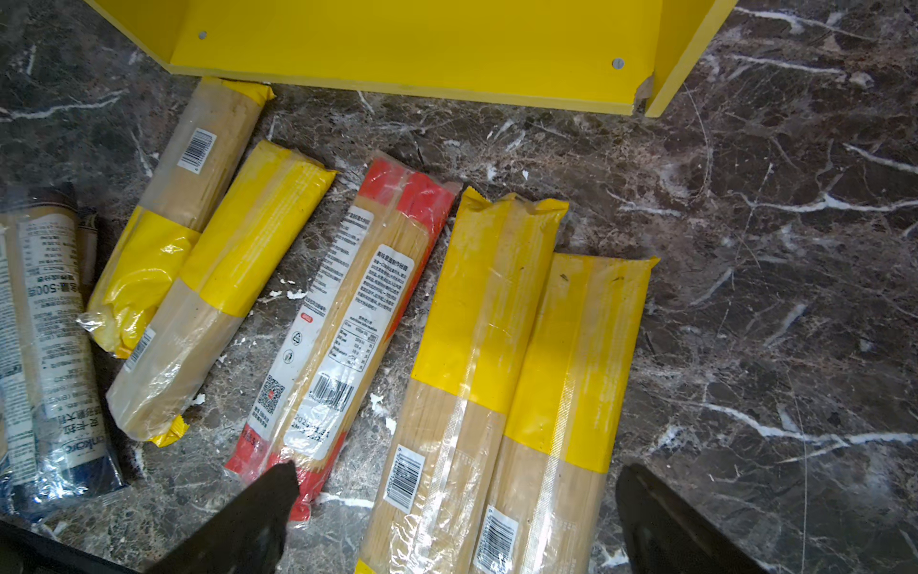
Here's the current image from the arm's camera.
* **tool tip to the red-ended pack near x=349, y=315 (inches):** 7.1
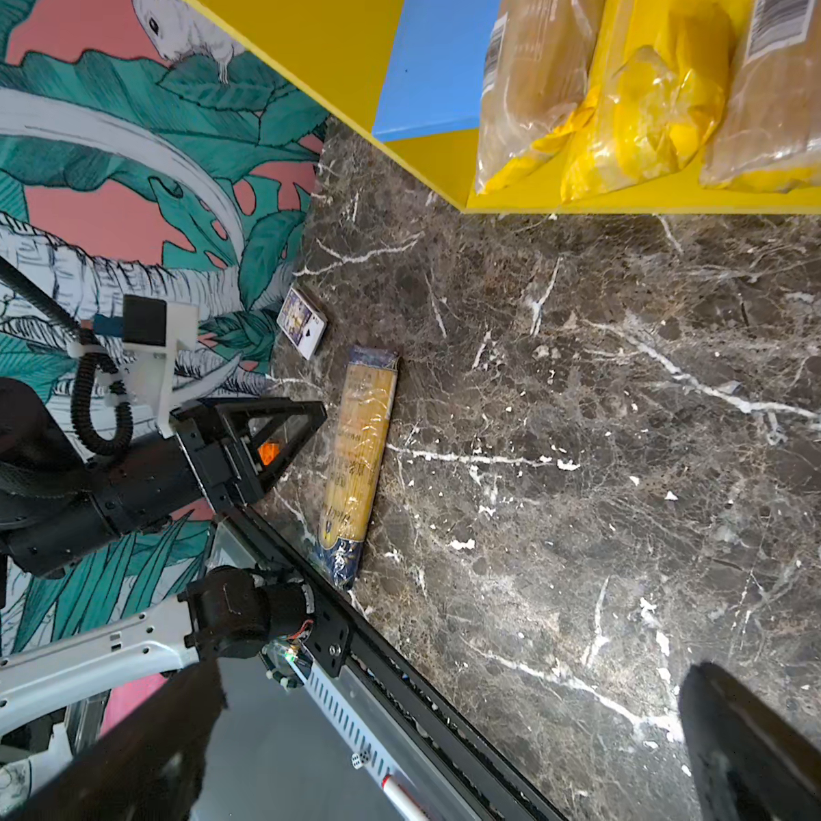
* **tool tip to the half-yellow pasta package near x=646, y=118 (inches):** 8.9
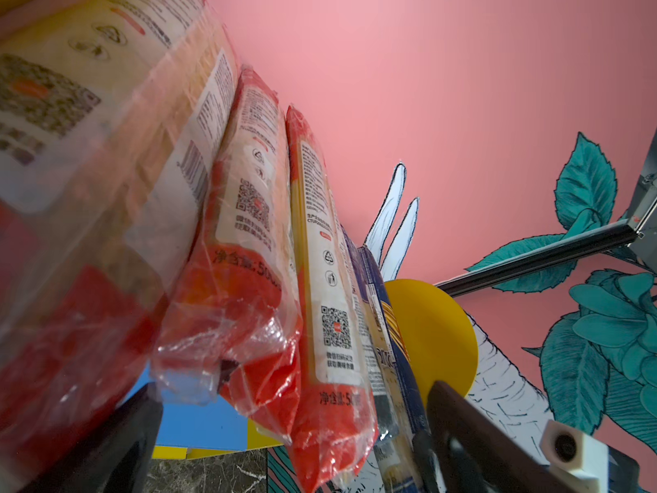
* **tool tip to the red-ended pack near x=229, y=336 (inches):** 1.2
